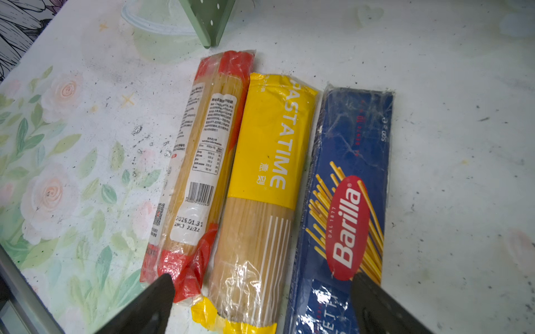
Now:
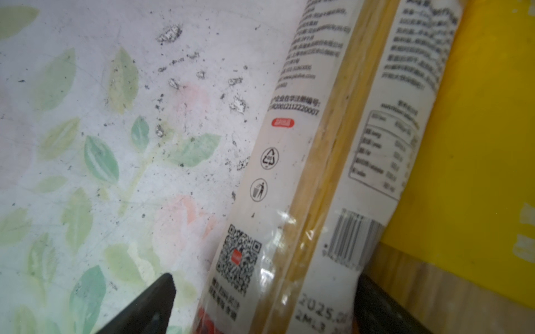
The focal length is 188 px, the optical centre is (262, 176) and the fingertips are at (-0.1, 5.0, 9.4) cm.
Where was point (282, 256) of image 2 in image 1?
[171, 205]
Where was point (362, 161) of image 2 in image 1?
[196, 162]
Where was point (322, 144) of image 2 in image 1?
[185, 160]
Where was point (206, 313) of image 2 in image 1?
[149, 242]
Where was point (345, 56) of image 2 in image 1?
[193, 125]
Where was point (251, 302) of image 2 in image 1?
[160, 227]
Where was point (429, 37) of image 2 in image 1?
[218, 111]
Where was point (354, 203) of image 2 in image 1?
[194, 178]
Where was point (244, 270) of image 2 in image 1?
[159, 216]
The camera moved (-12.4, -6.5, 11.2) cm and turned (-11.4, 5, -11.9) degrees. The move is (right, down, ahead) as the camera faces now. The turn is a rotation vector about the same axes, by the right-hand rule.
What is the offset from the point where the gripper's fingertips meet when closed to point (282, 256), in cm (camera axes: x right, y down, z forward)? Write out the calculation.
Match in image 1: (171, 205)
Lens distortion: small
Without the rotation = (171, 205) rotated by (11.4, -5, 11.9) degrees = (150, 146)
Parallax in x = 150 - 282 = -132 px
Pixels from centre = 150 - 262 = -112 px
Depth = (focal length × move right - pixels from centre × move ahead) / parallax = (188 × (-12.4) - (-112) × 11.2) / (-132) = (-2331.2 - (-1254.4)) / (-132) = -1076.8 / (-132) = 8.2 cm
Right of the camera ≈ 0.9 cm
Down from the camera ≈ 3.3 cm
From the fingertips = (right, down, depth) - fingertips = (0.9, 3.3, 8.2) - (-0.1, 5.0, 9.4) = (1.0, -1.7, -1.2) cm
Is that point where the fingertips would close? no
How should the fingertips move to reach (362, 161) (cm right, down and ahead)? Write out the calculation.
Match in image 1: (196, 162)
Lens distortion: small
Without the rotation = (196, 162) rotated by (11.4, -5, 11.9) degrees = (182, 106)
Parallax in x = 182 - 362 = -180 px
Pixels from centre = 182 - 262 = -80 px
Depth = (focal length × move right - pixels from centre × move ahead) / parallax = (188 × (-12.4) - (-80) × 11.2) / (-180) = (-2331.2 - (-896)) / (-180) = -1435.2 / (-180) = 8.0 cm
Right of the camera = (x - centre x) × depth / focal length = (362 - 262) × 8.0 / 188 = 4.3 cm
Down from the camera = (y - centre y) × depth / focal length = (161 - 176) × 8.0 / 188 = -0.6 cm
From the fingertips = (right, down, depth) - fingertips = (4.3, -0.6, 8.0) - (-0.1, 5.0, 9.4) = (4.4, -5.6, -1.4) cm
Is that point where the fingertips would close? no
